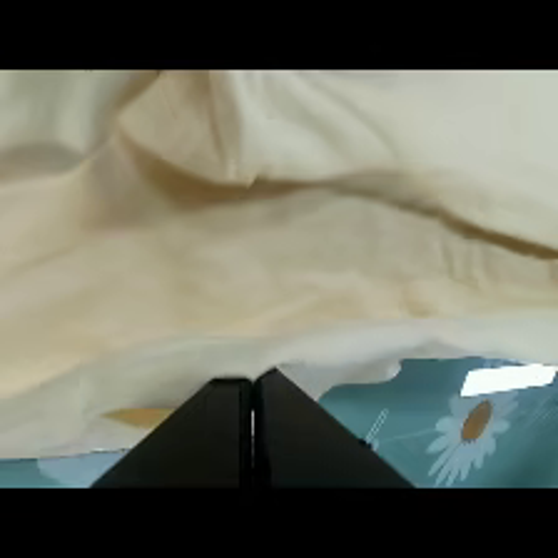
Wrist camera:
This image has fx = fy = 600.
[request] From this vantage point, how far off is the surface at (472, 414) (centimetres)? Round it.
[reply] Around 48 centimetres.
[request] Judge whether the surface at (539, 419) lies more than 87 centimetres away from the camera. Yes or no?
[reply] No.
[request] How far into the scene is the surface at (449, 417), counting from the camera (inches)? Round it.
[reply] Roughly 18 inches.
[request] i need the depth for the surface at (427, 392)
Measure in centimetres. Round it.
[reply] 43 centimetres, roughly.
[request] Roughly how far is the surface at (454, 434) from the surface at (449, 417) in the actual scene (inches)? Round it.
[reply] The distance is about 1 inch.
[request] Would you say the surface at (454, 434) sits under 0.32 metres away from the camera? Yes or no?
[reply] No.
